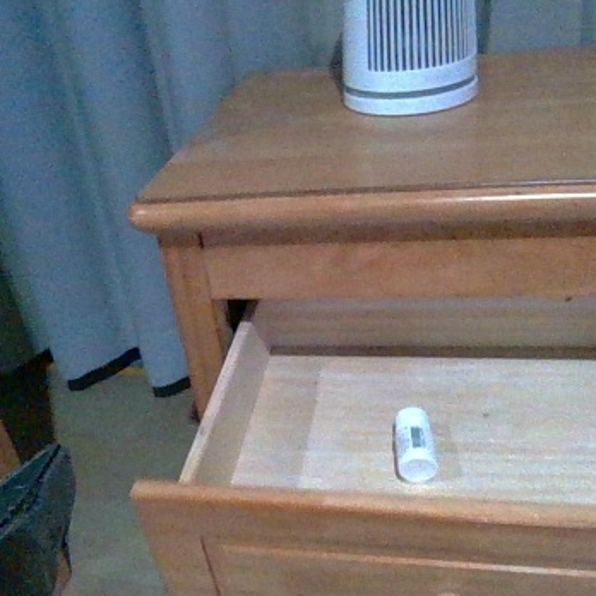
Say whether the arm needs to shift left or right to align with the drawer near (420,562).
Right.

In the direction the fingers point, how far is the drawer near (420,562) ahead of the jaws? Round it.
Around 8 inches.

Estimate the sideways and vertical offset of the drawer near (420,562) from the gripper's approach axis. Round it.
Right: 3 inches and down: 9 inches.

